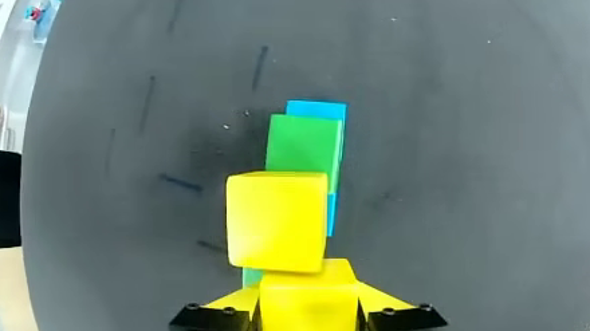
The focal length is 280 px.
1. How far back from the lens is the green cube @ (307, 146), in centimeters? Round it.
11 cm.
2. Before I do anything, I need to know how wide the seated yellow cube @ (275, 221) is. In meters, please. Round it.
0.03 m.
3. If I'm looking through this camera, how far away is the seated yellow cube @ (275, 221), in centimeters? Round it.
9 cm.
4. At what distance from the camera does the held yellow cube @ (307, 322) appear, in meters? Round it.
0.08 m.
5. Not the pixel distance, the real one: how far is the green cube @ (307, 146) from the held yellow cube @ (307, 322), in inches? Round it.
3 in.
